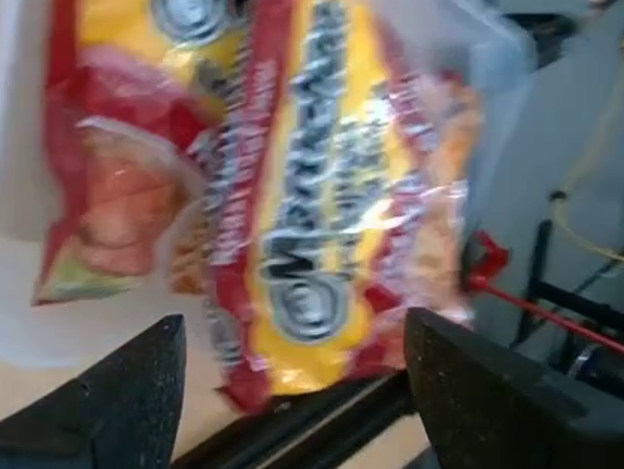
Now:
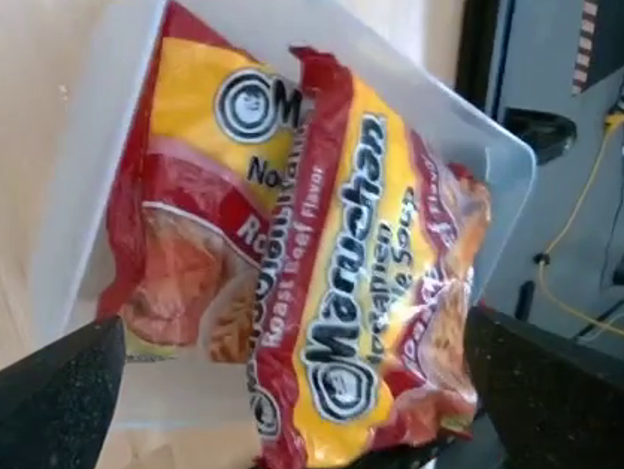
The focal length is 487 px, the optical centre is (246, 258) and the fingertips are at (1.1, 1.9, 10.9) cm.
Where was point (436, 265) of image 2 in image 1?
[415, 171]
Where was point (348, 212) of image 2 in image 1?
[299, 111]
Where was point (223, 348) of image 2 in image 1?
[186, 279]
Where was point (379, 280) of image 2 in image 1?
[345, 187]
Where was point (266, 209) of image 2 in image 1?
[216, 122]
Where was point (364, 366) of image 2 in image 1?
[332, 283]
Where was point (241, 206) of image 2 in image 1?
[189, 120]
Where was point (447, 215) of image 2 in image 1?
[425, 116]
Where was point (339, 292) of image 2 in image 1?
[299, 201]
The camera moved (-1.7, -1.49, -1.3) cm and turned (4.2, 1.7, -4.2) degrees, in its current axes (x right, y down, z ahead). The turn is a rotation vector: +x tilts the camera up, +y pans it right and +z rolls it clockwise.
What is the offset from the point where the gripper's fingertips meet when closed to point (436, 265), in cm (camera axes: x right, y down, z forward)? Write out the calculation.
In image 1: (415, 171)
Lens distortion: small
With the camera's turn undone = (415, 171) rotated by (-4.2, -1.7, 4.2) degrees = (402, 220)
Shift in y = 220 - 265 = -45 px
Pixels from centre = 220 - 258 = -38 px
Depth = (focal length * move down - pixels from centre * move ahead) / shift = (487 * (-1.49) - (-38) * (-1.3)) / (-45) = (-725.63 - 49.4) / (-45) = -775.03 / (-45) = 17.2 cm
Right of the camera = (x - centre x) * depth / focal length = (436 - 246) * 17.2 / 487 = 6.7 cm
Down from the camera = (y - centre y) * depth / focal length = (265 - 258) * 17.2 / 487 = 0.2 cm
Offset = (right, down, depth) - fingertips = (6.7, 0.2, 17.2) - (1.1, 1.9, 10.9) = (5.6, -1.7, 6.3) cm
Between the fingers? no
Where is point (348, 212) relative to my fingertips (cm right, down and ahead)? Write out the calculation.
In image 1: (299, 111)
Lens distortion: small
With the camera's turn undone = (299, 111) rotated by (-4.2, -1.7, 4.2) degrees = (293, 153)
Shift in y = 153 - 212 = -59 px
Pixels from centre = 153 - 258 = -105 px
Depth = (focal length * move down - pixels from centre * move ahead) / shift = (487 * (-1.49) - (-105) * (-1.3)) / (-59) = (-725.63 - 136.5) / (-59) = -862.13 / (-59) = 14.6 cm
Right of the camera = (x - centre x) * depth / focal length = (348 - 246) * 14.6 / 487 = 3.1 cm
Down from the camera = (y - centre y) * depth / focal length = (212 - 258) * 14.6 / 487 = -1.4 cm
Offset = (right, down, depth) - fingertips = (3.1, -1.4, 14.6) - (1.1, 1.9, 10.9) = (2.0, -3.3, 3.7) cm
Between the fingers? no
